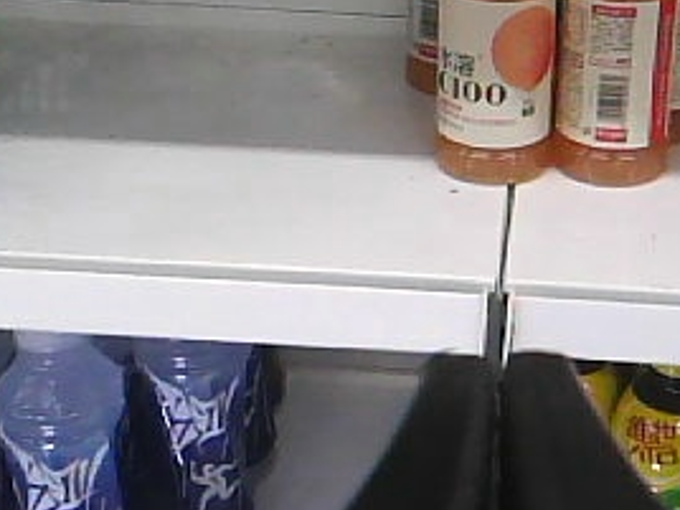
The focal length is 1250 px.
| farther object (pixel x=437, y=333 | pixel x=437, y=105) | Pixel x=437, y=105. |
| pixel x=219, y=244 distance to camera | 62.8 centimetres. |
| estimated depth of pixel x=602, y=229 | 63.2 centimetres. |
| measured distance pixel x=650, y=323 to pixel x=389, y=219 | 14.7 centimetres. |
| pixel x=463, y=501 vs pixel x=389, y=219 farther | Pixel x=389, y=219. |
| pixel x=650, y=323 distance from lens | 57.4 centimetres. |
